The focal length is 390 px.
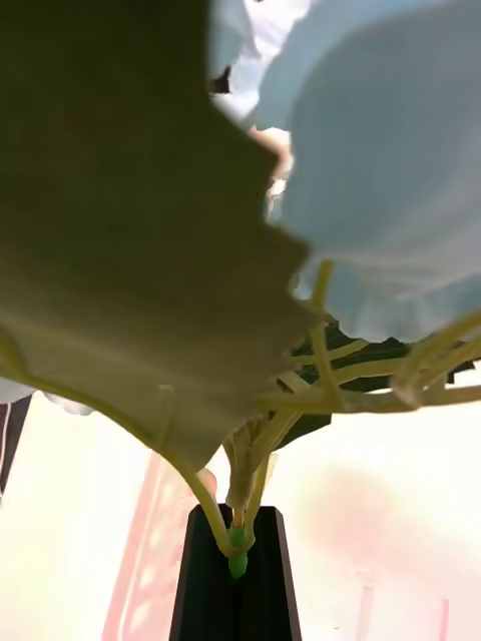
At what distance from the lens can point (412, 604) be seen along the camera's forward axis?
0.865 ft

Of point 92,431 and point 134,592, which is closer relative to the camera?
point 134,592

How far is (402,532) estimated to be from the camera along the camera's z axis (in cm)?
27.5

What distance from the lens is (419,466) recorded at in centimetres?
28.2

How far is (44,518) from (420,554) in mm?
309

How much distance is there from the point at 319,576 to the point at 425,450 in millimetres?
119

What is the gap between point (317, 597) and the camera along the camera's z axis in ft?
0.91

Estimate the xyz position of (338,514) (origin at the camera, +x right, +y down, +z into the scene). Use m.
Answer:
(0.073, 0.143, 0.287)

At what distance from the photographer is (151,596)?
11.97 inches

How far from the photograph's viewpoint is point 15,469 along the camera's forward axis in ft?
1.20

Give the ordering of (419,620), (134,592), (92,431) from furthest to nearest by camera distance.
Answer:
(92,431)
(134,592)
(419,620)

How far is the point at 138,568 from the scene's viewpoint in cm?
31.4

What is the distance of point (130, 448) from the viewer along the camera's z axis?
34.2cm

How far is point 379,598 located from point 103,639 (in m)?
0.21

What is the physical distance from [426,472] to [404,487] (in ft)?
0.06

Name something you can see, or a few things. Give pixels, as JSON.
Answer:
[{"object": "blue flower", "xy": [391, 180]}]

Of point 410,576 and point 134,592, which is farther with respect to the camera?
point 134,592

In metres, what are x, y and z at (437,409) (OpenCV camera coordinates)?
(0.146, 0.065, 0.287)
